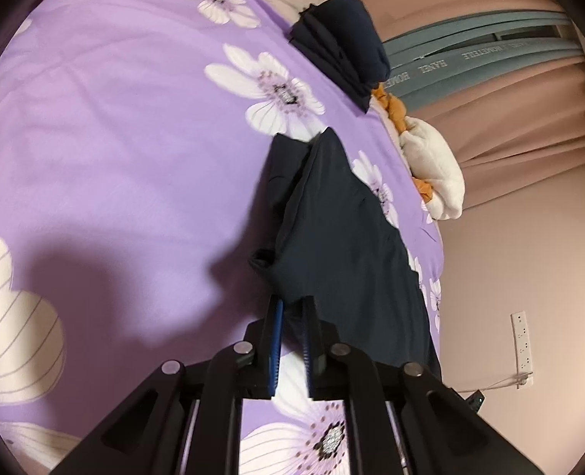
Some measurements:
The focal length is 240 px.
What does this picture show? A black gripper is holding part of a dark piece of clothing over a purple flowered bedspread, with another dark folded item and a white and orange item near the edge.
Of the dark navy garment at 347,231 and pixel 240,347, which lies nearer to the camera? Pixel 240,347.
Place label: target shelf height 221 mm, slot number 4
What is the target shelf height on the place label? 221 mm
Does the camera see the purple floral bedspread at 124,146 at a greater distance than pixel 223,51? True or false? False.
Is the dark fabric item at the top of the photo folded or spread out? Folded
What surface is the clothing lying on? It is lying on a bed with a purple cover printed with white flowers.
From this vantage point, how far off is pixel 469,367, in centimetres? 78.8 cm.
